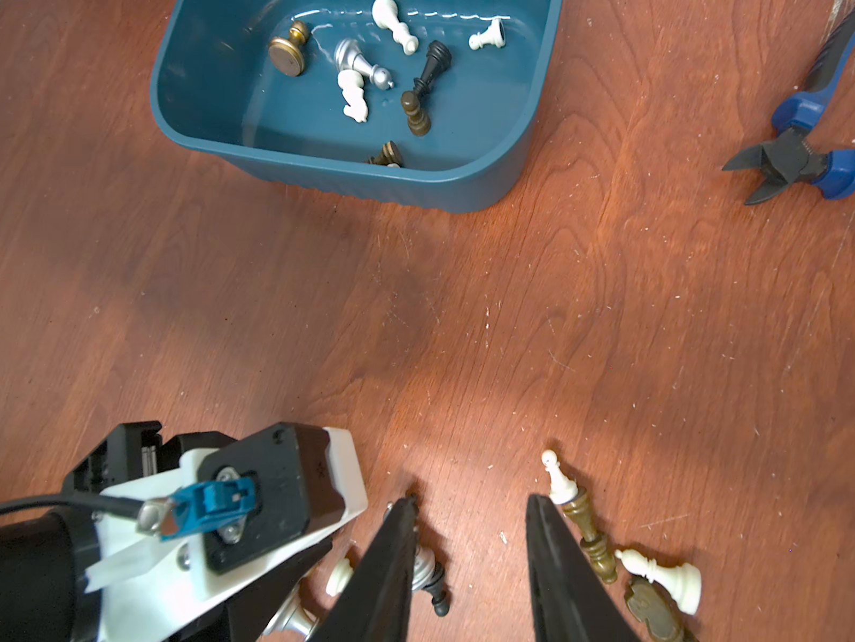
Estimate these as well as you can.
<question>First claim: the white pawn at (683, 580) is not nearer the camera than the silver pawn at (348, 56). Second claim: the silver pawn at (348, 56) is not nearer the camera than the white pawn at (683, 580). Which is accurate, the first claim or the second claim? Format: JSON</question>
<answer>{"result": "the second claim"}</answer>
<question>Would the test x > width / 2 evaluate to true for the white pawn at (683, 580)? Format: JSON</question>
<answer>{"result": "yes"}</answer>
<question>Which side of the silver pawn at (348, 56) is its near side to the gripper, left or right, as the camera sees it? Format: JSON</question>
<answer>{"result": "right"}</answer>
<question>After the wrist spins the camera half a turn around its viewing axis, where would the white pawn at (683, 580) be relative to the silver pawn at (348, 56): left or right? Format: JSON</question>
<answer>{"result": "left"}</answer>
